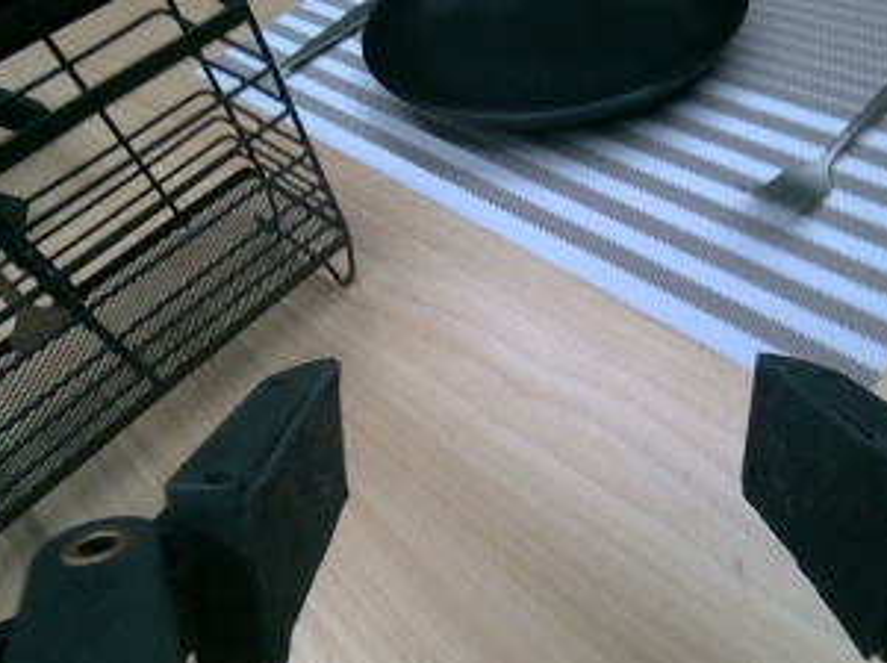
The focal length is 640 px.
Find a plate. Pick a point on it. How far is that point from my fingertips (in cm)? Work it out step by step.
Where the fingertips would meet: at (544, 390), depth ≈ 11.2 cm
Plate: at (496, 63), depth ≈ 36.2 cm
Ahead = object depth − fingertip depth = 36.2 − 11.2 = 25.0 cm
Right of the fingertips ≈ -0.7 cm
Down from the fingertips ≈ -17.1 cm
Straight-line distance = √(ahead² + right² + down²) = √(25.0² + (-0.7)² + (-17.1)²) = 30.3 cm
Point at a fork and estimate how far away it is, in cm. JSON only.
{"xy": [797, 190], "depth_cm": 27.9}
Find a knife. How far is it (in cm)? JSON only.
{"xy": [346, 30], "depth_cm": 42.2}
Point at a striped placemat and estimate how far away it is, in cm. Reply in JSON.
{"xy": [617, 198], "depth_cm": 29.7}
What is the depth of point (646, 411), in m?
0.23
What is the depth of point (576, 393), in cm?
24.2
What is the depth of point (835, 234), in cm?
26.6
